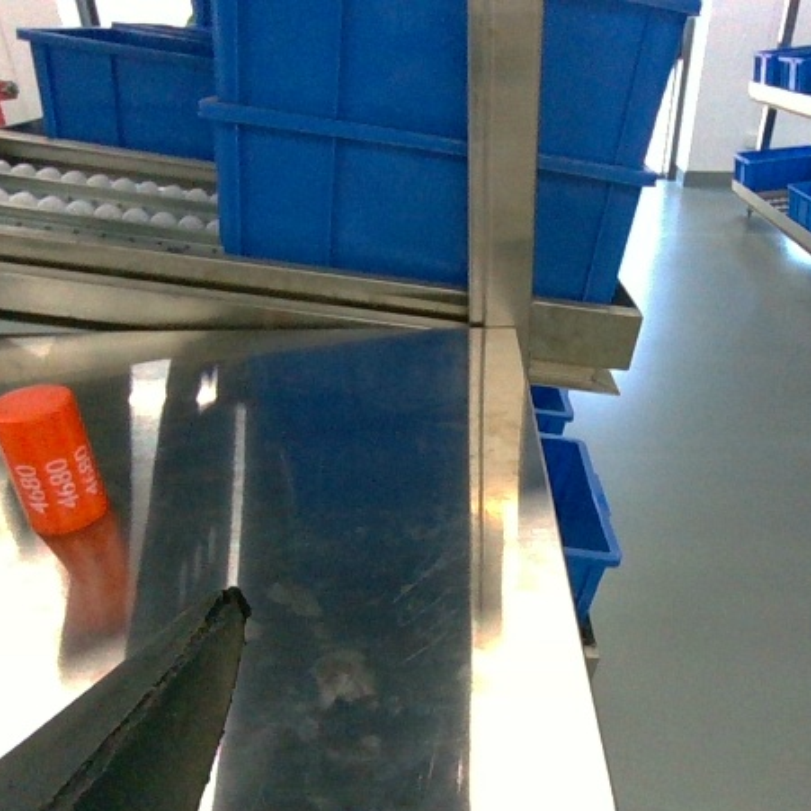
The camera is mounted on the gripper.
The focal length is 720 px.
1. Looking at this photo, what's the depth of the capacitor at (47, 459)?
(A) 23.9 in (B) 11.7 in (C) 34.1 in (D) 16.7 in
D
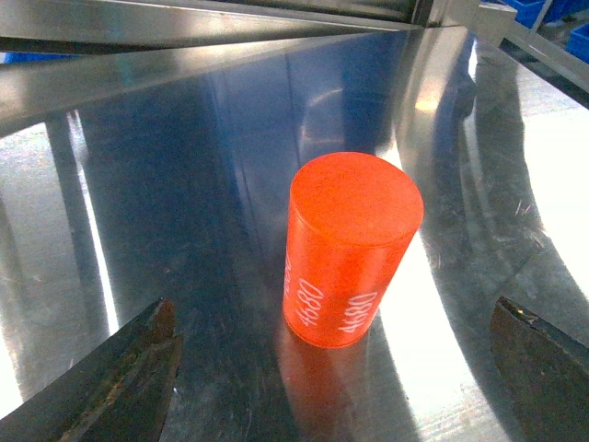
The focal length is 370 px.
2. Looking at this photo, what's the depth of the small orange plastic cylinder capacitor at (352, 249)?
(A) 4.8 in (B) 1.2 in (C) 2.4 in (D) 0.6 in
A
